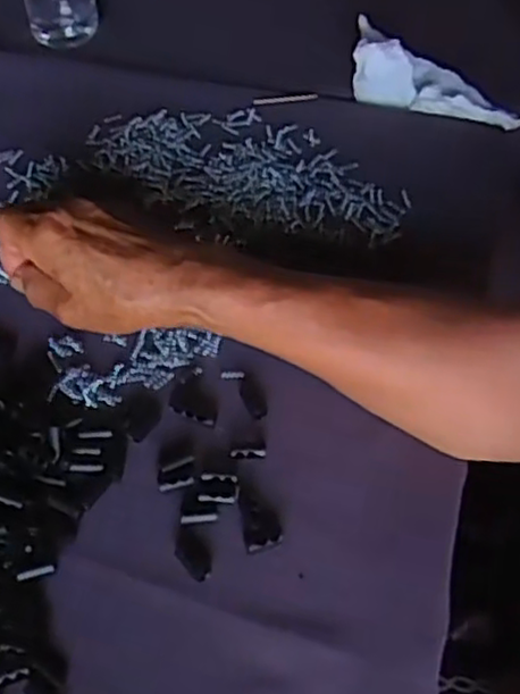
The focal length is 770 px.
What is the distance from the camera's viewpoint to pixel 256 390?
418mm

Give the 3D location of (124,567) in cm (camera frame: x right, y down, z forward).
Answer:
(-6.4, 10.4, 35.9)

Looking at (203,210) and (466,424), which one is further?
(203,210)

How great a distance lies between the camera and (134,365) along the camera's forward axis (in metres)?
0.43

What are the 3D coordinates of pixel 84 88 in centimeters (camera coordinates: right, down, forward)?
(-13.5, -20.0, 57.8)

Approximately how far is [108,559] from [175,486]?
0.156 feet

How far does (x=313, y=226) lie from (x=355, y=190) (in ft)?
0.14

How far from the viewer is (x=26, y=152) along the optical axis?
1.716 ft

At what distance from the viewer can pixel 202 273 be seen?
14.99 inches

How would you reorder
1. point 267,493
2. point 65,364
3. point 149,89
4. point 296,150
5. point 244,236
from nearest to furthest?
point 267,493 → point 65,364 → point 244,236 → point 296,150 → point 149,89

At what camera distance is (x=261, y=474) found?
1.273 ft

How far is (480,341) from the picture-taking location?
0.38 meters

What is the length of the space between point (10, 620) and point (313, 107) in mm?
410

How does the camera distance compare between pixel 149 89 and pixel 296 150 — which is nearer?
pixel 296 150

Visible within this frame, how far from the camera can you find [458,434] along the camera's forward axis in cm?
39.1

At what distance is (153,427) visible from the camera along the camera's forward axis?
1.318ft

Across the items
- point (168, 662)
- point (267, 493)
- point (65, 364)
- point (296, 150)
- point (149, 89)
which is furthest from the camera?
point (149, 89)

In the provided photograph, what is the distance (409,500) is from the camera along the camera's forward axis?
0.39 m

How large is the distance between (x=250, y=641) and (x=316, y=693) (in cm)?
3.4

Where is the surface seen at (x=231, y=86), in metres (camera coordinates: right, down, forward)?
(-0.023, -0.197, 0.581)

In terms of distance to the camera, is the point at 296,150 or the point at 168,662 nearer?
the point at 168,662

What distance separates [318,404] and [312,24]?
0.61m

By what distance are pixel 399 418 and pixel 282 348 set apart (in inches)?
2.73
